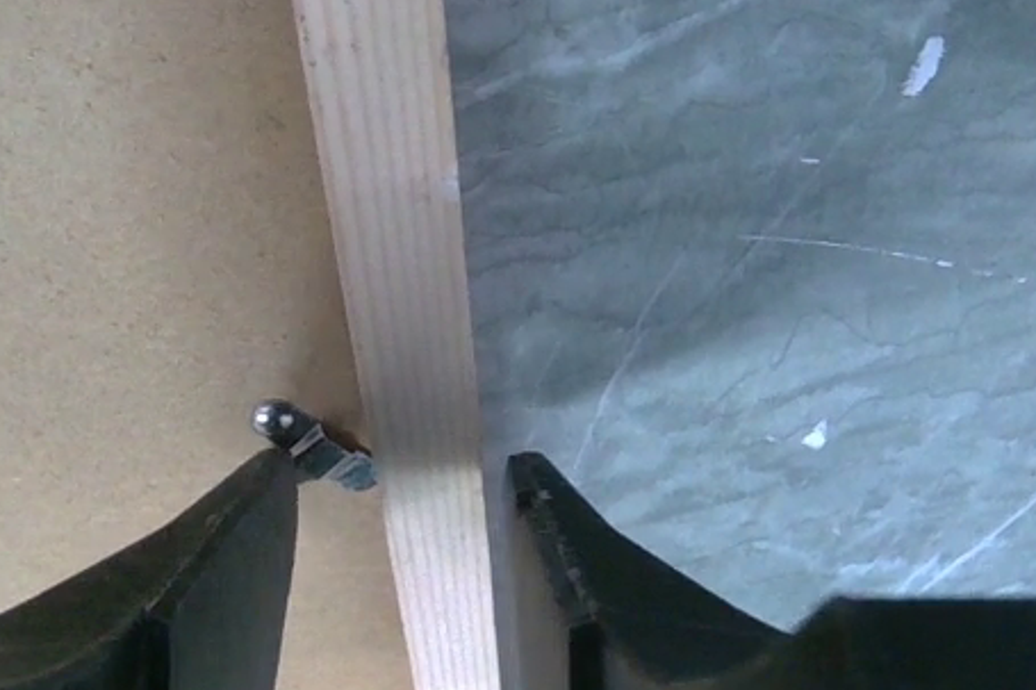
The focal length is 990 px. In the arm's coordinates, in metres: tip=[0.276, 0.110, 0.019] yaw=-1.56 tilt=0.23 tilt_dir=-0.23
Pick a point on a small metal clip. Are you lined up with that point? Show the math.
Small metal clip: pixel (319, 447)
Going straight down, the gripper lands at: (398, 470)
Offset right in the image ≈ -0.012 m
Offset up in the image ≈ 0.003 m
Image right, in the arm's axes = (cos(yaw), sin(yaw)) = (cos(-1.56), sin(-1.56)) = (0.011, -1.000)
Image up, in the arm's axes = (-sin(yaw), cos(yaw)) = (1.000, 0.011)
Move = offset right × image right + offset up × image up = -0.012 × (0.011, -1.000) + 0.003 × (1.000, 0.011) = (0.003, 0.012) m
Goal = tip + move = (0.276, 0.110) + (0.003, 0.012) = (0.279, 0.122) m
Distance to move = √(0.003² + 0.012²) = 0.012 m
Lined up (within 0.02 m)? 0.012 < 0.02, so yes
